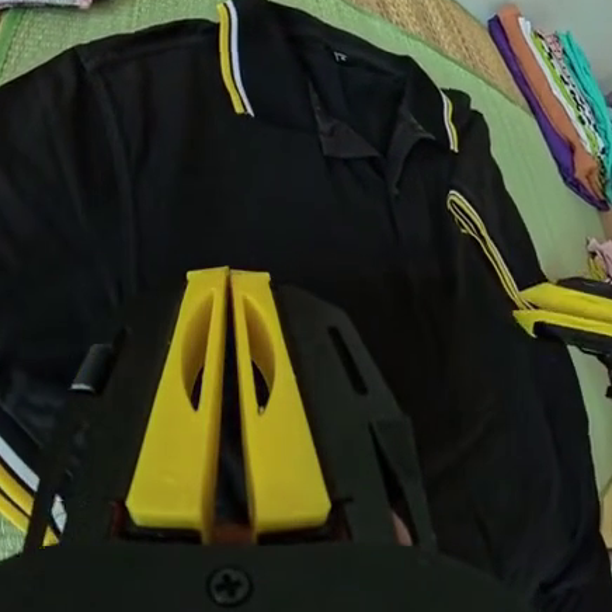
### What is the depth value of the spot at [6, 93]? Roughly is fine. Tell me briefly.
I'd say 21cm.

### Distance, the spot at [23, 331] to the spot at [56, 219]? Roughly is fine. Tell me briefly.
Best guess: 8cm.

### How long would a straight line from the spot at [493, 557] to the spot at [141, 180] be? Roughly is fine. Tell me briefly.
It's about 55cm.

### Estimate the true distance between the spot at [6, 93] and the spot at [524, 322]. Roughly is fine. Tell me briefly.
That's roughly 63cm.

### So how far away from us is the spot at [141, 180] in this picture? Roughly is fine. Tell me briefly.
Approximately 26cm.

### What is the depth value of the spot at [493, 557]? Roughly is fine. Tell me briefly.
I'd say 40cm.

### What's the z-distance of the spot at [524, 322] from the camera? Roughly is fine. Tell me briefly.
Approximately 51cm.

